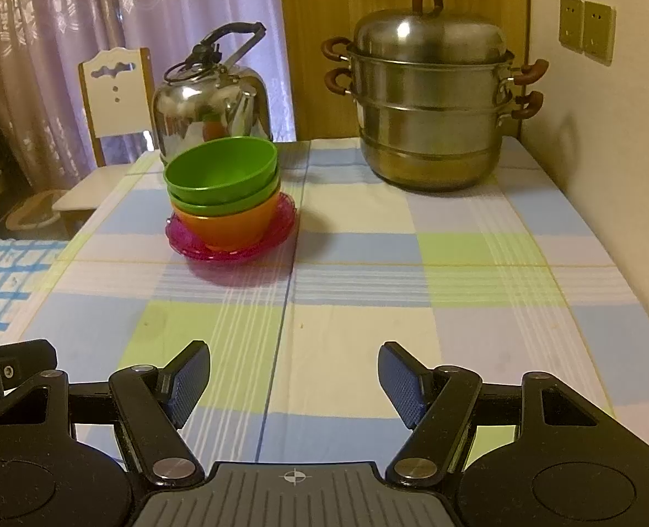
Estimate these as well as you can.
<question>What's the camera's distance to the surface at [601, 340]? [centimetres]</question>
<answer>roughly 38.5 centimeters</answer>
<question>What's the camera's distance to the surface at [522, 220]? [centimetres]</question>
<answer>roughly 57.4 centimeters</answer>
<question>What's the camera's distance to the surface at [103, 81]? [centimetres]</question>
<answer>roughly 147.1 centimeters</answer>
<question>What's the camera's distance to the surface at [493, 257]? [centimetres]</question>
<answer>roughly 51.5 centimeters</answer>
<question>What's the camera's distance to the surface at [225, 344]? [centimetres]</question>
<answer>roughly 43.2 centimeters</answer>
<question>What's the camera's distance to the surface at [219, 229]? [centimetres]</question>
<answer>roughly 48.4 centimeters</answer>
